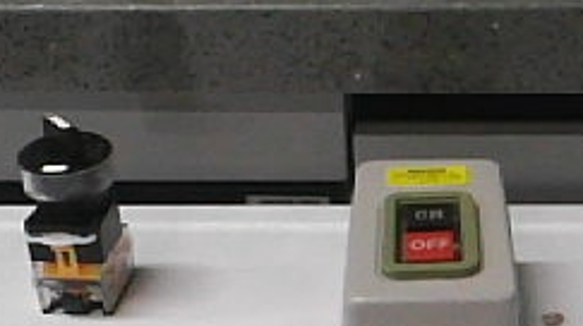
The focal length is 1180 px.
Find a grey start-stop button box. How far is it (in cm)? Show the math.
Position in the image: (430, 281)
Opposite edges: (344, 288), (517, 288)
Apparent size = 517 - 344 = 173 px
Real size ≈ 5.5 cm
Depth = focal length × real size / apparent size = 1180 × 5.5 / 173 = 37.5 cm
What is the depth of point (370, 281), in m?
0.39
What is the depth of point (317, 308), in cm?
46.1
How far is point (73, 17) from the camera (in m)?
0.49
